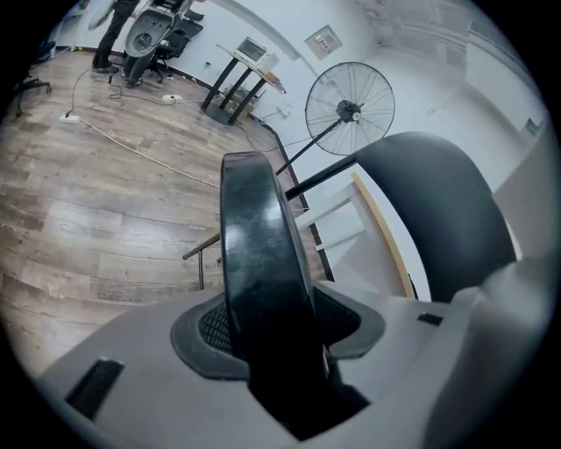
[request] What is the distance between the camera and pixel (184, 127)?
[reply] 925 millimetres.
[request] What's the camera's distance to pixel (260, 231)?
[reply] 87 millimetres.
[request] How far is pixel (246, 211) from me, looking through this camera?
[reply] 90 millimetres.
[request] Next: pixel (177, 188) or pixel (385, 130), which is closer to the camera?
[reply] Pixel (177, 188).
